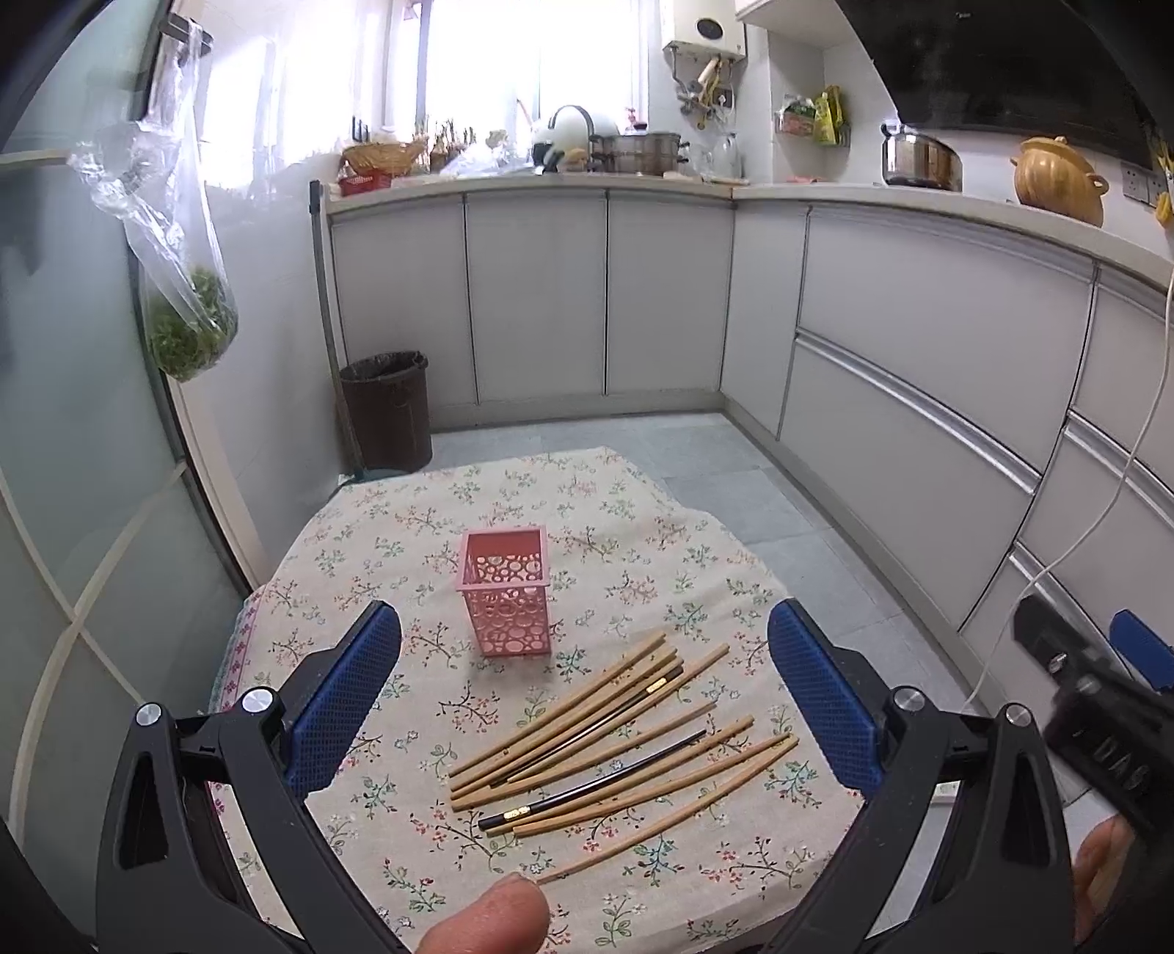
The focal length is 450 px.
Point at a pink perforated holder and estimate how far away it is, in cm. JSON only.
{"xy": [505, 599], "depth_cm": 36.3}
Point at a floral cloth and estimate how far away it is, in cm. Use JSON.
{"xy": [412, 845], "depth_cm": 23.6}
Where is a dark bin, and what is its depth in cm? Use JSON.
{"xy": [387, 412], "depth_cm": 106.7}
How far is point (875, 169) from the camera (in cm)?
106.0
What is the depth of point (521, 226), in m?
1.114
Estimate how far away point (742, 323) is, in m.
1.270
